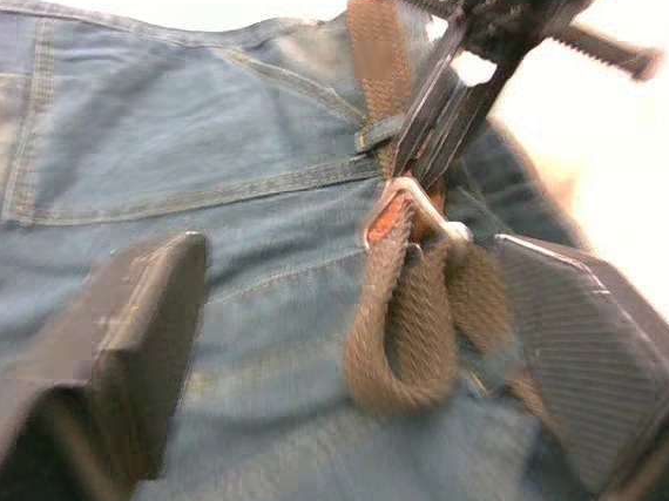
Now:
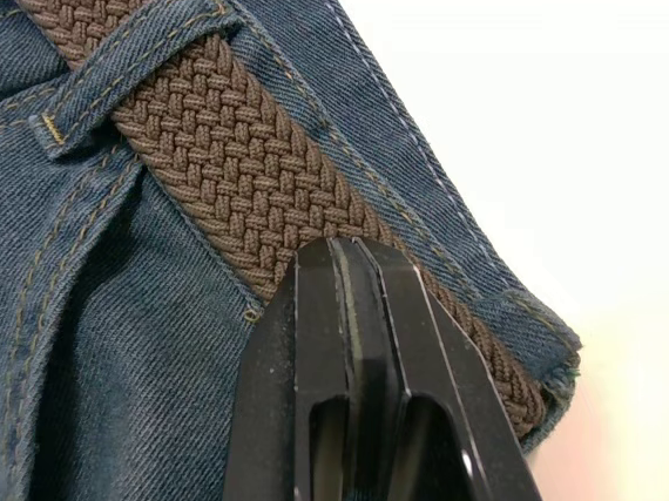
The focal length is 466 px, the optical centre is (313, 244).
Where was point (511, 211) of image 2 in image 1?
out of view
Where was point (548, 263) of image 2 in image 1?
out of view
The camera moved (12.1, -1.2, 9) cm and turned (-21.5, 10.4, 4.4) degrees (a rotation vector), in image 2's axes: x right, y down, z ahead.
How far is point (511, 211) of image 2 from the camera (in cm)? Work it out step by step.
In image 1: out of view, so can't triangulate
Estimated depth ≈ 11.5 cm
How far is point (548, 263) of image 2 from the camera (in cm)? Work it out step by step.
In image 1: out of view, so can't triangulate
Estimated depth ≈ 11.2 cm
